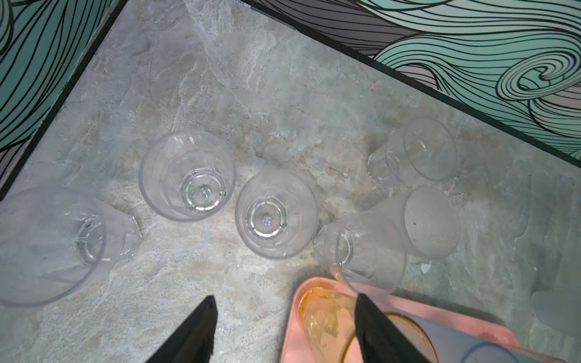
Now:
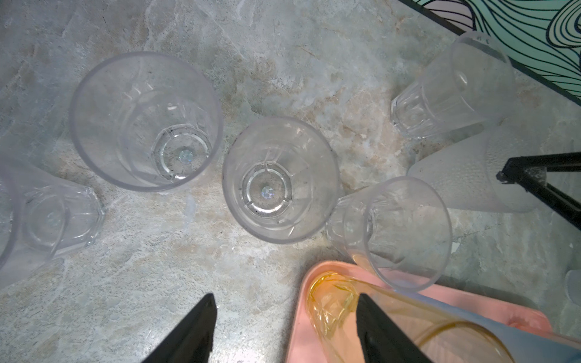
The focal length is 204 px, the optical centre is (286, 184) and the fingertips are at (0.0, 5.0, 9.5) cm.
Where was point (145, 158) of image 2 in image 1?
[175, 194]
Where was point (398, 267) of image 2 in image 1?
[370, 282]
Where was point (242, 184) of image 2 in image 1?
[247, 214]
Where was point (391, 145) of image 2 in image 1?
[368, 181]
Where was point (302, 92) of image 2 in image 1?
[295, 141]
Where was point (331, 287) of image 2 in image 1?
[318, 299]
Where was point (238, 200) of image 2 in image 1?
[244, 227]
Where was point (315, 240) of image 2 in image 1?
[305, 260]
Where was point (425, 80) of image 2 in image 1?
[389, 146]
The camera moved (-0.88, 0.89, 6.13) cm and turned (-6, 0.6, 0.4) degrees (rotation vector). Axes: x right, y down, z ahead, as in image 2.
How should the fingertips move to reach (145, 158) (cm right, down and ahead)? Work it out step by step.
Same point in image 1: (175, 194)
Lens distortion: small
With the camera's turn undone = (175, 194) rotated by (6, -0.6, -0.4) degrees = (172, 173)
Parallax in x = 172 - 145 = 27 px
Pixels from centre = 172 - 286 = -114 px
Depth = (focal length · move right - pixels from centre · move ahead) / parallax = (204 · (-0.88) - (-114) · 6.13) / 27 = (-179.52 - (-698.82)) / 27 = 519.3 / 27 = 19.2 cm
Right of the camera = (x - centre x) · depth / focal length = (145 - 286) · 19.2 / 204 = -13.3 cm
Down from the camera = (y - centre y) · depth / focal length = (158 - 184) · 19.2 / 204 = -2.4 cm
From the fingertips = (right, down, depth) - fingertips = (-13.3, -2.4, 19.2) - (0.0, 5.0, 9.5) = (-13.3, -7.4, 9.7) cm
Between the fingers? no
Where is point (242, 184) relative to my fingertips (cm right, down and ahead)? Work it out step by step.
Same point in image 1: (247, 214)
Lens distortion: small
With the camera's turn undone = (247, 214) rotated by (6, -0.6, -0.4) degrees = (245, 193)
Parallax in y = 193 - 184 = 9 px, too small to triangulate
Depth by eye ≈ 21.9 cm
Right of the camera = (x - centre x) · depth / focal length = (242 - 286) · 21.9 / 204 = -4.7 cm
Down from the camera = (y - centre y) · depth / focal length = (184 - 184) · 21.9 / 204 = 0.0 cm
From the fingertips = (right, down, depth) - fingertips = (-4.7, 0.0, 21.9) - (0.0, 5.0, 9.5) = (-4.7, -5.0, 12.4) cm
Between the fingers? no
